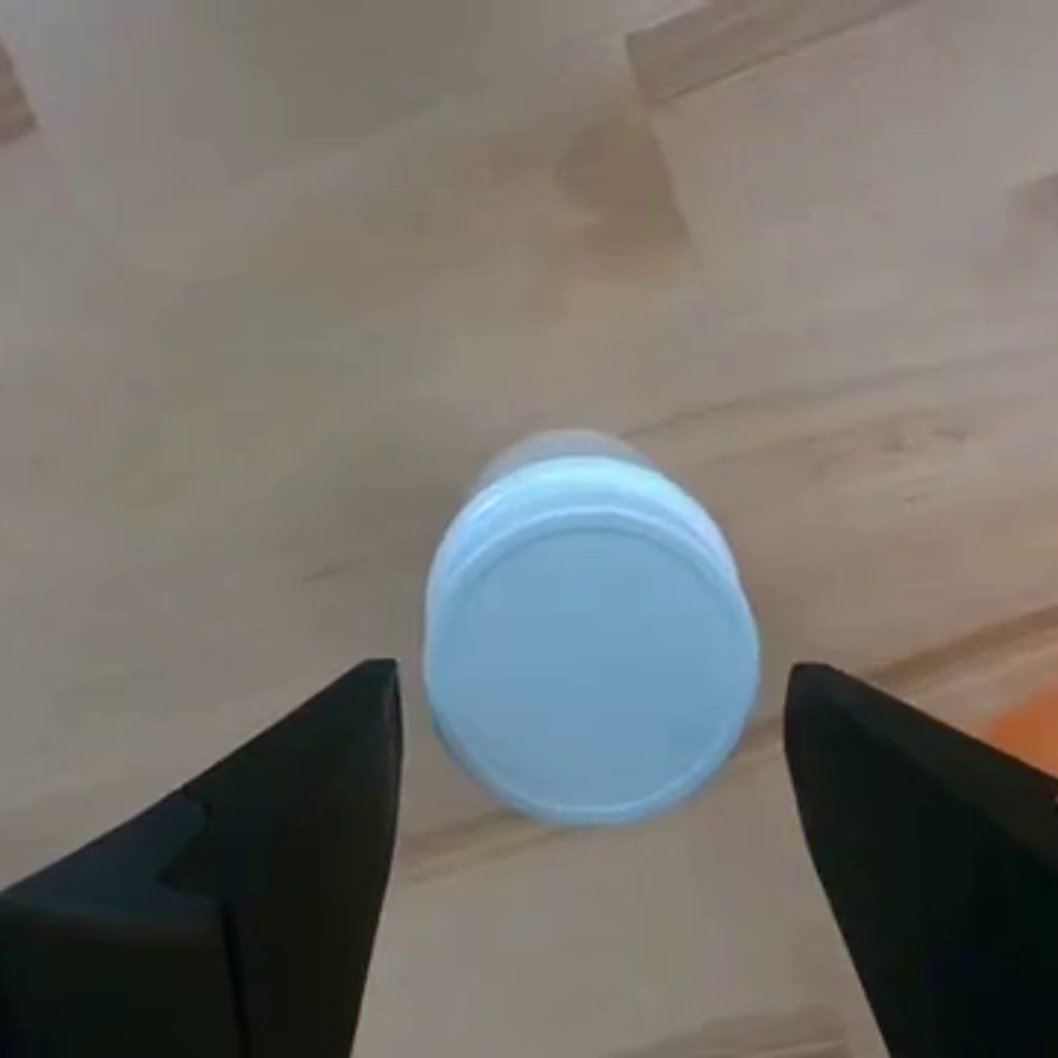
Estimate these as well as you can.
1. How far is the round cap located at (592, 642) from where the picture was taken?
9.9 cm
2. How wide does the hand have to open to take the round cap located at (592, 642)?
3.4 cm
